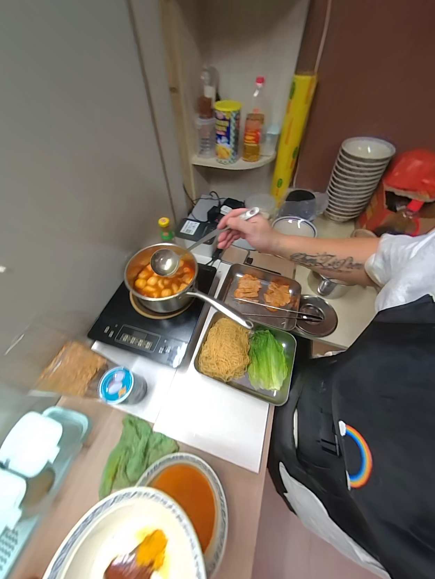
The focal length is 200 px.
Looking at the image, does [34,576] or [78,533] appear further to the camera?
[34,576]

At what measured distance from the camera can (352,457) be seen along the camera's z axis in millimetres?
237

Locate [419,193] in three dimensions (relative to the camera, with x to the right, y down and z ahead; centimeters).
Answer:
(82.2, -39.3, 79.6)

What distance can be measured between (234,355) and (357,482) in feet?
1.10

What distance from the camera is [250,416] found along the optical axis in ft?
1.66

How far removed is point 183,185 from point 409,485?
1.09m

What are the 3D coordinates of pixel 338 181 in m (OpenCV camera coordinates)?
(0.534, -0.478, 0.863)

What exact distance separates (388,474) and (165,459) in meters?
0.39

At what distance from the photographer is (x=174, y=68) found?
0.68 meters

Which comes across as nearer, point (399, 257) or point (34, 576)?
point (399, 257)

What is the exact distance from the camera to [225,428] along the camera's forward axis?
496 millimetres

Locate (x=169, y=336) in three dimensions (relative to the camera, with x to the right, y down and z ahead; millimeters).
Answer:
(-134, 133, 551)

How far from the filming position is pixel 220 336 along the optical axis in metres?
0.56

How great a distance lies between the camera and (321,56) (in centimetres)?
63.7

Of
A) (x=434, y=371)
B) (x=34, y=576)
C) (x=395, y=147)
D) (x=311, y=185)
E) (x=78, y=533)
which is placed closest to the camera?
(x=434, y=371)

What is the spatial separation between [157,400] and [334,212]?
1.06 metres

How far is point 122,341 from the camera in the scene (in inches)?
21.15

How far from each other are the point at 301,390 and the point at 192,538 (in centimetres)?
28.7

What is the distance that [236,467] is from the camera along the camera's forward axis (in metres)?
0.46

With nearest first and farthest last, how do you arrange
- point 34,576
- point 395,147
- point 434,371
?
point 434,371, point 34,576, point 395,147

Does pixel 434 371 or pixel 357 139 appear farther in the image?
pixel 357 139

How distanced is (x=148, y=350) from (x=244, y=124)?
958mm

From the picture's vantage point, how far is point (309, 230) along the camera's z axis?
2.733 ft
